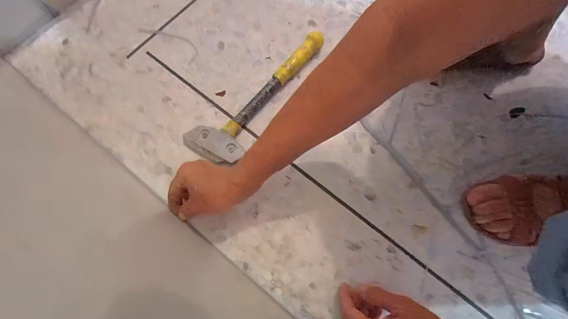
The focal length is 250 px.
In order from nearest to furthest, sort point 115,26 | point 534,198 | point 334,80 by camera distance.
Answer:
point 334,80 < point 534,198 < point 115,26

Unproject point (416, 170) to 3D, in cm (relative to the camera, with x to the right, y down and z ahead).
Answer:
(21.2, 1.7, 40.3)

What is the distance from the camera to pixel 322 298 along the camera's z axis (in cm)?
34.8

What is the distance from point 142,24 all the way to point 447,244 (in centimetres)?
63.6

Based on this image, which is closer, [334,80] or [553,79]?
[334,80]

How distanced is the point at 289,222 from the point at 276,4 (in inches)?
16.43

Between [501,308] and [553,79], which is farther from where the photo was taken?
[553,79]

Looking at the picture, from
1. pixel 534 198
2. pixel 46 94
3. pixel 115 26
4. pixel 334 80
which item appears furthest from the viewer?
pixel 115 26

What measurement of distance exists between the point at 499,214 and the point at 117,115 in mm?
601

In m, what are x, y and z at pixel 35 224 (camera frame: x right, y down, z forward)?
(-0.375, 0.099, 0.380)

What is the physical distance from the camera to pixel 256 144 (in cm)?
27.8

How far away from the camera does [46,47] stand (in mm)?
451

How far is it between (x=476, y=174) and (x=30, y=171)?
0.701 meters

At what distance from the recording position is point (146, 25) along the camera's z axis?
46.4cm

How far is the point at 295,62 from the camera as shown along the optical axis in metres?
0.419

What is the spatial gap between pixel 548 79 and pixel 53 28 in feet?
2.944

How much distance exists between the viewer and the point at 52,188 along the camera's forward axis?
398 millimetres

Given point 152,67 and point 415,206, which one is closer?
point 415,206

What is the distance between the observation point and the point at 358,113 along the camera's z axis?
252 millimetres

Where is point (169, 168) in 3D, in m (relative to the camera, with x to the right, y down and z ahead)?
(-0.178, 0.013, 0.391)

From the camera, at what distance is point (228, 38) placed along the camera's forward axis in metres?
0.464

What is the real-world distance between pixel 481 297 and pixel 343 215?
22.0cm

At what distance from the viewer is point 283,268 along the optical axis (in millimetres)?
358
